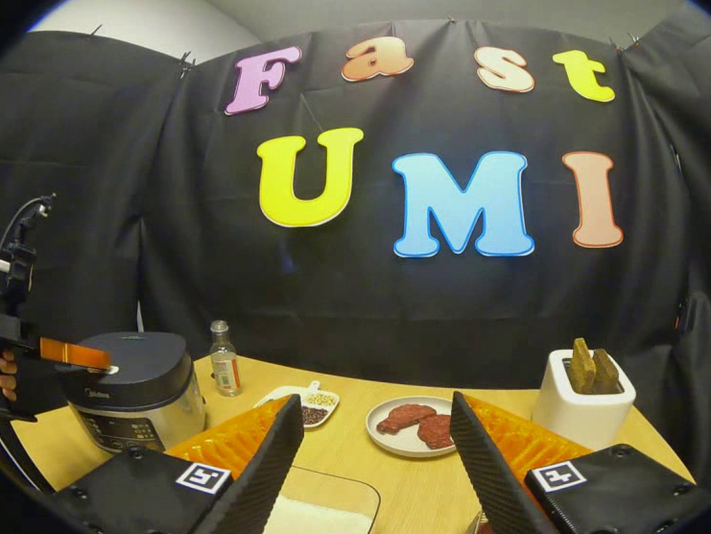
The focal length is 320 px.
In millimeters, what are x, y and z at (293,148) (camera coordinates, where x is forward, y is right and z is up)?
(799, -181, 379)

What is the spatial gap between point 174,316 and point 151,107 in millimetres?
884

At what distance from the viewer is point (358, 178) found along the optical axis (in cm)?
76.7

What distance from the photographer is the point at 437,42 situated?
0.733 meters

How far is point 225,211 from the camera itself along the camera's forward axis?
855mm

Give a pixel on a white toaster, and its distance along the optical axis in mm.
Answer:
(584,403), 277 mm

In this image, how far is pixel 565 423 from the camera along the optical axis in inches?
11.37

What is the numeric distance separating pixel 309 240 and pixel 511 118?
0.686m

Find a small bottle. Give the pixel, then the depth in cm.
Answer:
(225, 370), 62.0 cm

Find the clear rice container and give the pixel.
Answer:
[321, 533]

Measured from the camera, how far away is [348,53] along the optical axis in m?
0.779

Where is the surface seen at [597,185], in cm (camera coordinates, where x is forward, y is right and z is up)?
(62.2, 65.6, 25.9)

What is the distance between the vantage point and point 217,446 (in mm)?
87

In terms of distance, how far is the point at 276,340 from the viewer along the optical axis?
2.736 ft

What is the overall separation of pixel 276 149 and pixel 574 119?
893mm

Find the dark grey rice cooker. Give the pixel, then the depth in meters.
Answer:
(140, 389), 0.310 meters

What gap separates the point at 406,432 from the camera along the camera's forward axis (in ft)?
1.583

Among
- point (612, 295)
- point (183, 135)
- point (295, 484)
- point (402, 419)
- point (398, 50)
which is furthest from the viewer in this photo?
point (183, 135)

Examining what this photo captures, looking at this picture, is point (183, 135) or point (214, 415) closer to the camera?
point (214, 415)

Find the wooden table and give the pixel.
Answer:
[422, 504]

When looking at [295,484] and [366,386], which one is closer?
[295,484]

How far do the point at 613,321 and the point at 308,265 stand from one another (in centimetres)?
86.4
